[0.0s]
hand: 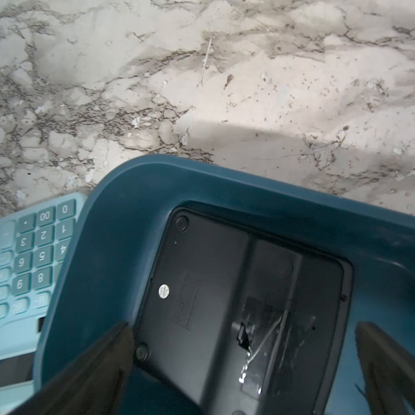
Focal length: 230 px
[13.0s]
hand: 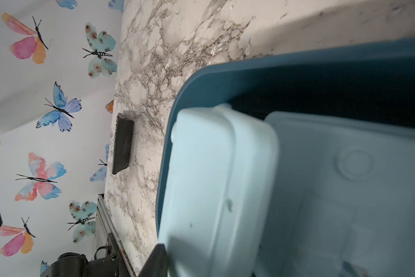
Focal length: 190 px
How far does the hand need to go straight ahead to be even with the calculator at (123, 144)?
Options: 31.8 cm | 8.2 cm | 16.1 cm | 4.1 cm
31.8 cm
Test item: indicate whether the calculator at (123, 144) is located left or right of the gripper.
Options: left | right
left
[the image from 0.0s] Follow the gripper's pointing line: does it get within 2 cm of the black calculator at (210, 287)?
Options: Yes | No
No
